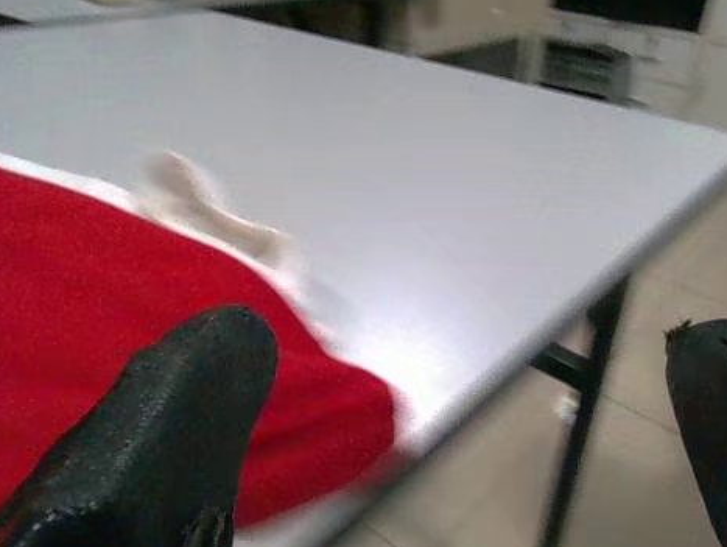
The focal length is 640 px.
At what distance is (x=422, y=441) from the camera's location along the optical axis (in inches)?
8.26

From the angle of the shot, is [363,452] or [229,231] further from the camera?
[229,231]

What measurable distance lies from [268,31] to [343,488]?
0.693m

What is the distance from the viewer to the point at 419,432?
210mm

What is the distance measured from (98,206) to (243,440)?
0.733ft

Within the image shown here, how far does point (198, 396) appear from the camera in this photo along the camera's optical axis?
0.075 m

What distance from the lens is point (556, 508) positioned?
2.225 feet

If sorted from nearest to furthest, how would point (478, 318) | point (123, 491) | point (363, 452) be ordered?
point (123, 491) < point (363, 452) < point (478, 318)

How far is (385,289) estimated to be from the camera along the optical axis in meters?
0.289

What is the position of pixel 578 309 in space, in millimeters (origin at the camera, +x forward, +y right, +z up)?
(287, 99, -17)

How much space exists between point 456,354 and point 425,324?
0.023m

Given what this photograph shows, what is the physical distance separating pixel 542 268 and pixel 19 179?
0.821ft

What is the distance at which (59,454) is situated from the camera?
2.50 inches

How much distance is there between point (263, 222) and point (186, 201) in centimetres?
4.6

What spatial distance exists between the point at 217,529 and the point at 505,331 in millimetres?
202

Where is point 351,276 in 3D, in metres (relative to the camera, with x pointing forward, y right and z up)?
(0.297, -0.006, -0.002)

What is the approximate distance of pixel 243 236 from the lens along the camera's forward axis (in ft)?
0.943

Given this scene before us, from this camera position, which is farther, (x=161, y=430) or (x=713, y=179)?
(x=713, y=179)

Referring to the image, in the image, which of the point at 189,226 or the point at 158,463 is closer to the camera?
the point at 158,463

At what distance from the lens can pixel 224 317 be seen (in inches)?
3.67

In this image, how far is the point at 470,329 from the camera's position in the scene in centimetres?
26.6

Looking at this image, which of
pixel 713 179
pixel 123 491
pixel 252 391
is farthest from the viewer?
pixel 713 179

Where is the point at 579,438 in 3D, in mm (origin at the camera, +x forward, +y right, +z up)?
(635, 222, -170)
